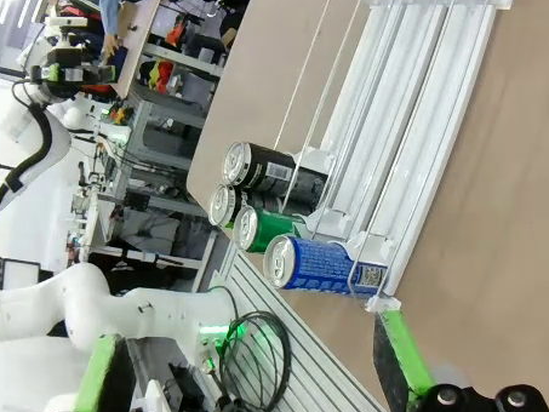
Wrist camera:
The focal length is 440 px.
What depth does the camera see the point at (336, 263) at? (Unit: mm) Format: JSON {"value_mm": 430}
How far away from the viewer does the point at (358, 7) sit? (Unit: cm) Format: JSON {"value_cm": 62.8}
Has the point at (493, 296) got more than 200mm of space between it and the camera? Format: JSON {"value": true}
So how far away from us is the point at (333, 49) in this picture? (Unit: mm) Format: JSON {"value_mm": 663}
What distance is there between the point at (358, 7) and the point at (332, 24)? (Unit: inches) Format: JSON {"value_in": 2.4}
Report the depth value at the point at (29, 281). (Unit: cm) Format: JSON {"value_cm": 116.3}
